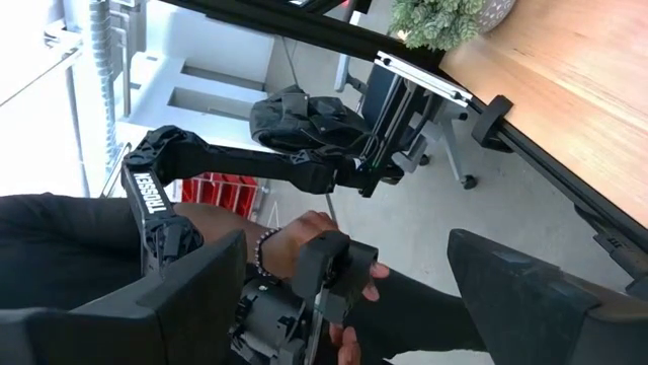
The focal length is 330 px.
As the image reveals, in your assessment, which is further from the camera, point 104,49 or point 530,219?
point 104,49

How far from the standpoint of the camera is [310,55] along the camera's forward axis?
4197 mm

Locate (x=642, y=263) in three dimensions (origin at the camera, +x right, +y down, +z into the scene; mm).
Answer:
(214, 52, 218)

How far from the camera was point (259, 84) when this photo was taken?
5.948 meters

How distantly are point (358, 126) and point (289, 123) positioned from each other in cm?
27.8

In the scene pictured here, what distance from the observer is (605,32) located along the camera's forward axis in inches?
11.75

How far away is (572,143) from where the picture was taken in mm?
313

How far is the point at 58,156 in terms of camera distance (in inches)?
157.57

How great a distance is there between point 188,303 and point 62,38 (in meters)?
5.010

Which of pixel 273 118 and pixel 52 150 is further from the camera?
pixel 52 150

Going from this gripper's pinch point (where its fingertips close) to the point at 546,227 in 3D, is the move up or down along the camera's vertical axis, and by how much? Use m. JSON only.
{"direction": "down", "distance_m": 0.128}

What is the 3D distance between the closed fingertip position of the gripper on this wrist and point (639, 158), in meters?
0.293

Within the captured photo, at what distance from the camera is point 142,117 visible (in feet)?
16.804

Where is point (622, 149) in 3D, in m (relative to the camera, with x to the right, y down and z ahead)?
(0.253, -0.030, 0.274)

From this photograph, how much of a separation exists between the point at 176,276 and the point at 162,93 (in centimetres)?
610.8

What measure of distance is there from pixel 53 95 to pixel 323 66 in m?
3.088

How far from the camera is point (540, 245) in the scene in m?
1.139

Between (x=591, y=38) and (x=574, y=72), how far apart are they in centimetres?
3.2

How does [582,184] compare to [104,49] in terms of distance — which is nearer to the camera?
[582,184]

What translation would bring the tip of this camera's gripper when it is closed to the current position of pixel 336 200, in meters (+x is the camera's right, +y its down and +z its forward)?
(0.123, 0.117, 2.868)

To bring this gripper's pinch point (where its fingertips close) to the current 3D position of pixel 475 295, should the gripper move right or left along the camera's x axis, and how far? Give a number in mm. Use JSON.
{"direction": "right", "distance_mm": 33}

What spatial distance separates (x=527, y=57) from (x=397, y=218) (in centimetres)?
168.7

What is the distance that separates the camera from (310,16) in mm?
449

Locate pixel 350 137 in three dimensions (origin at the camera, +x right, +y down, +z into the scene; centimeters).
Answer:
(10.7, -17.6, 121.3)

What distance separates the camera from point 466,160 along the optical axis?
5.059 feet

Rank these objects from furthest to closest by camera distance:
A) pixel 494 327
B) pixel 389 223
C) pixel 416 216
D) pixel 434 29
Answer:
pixel 389 223
pixel 416 216
pixel 434 29
pixel 494 327

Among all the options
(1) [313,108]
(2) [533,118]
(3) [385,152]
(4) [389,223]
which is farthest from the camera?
(4) [389,223]
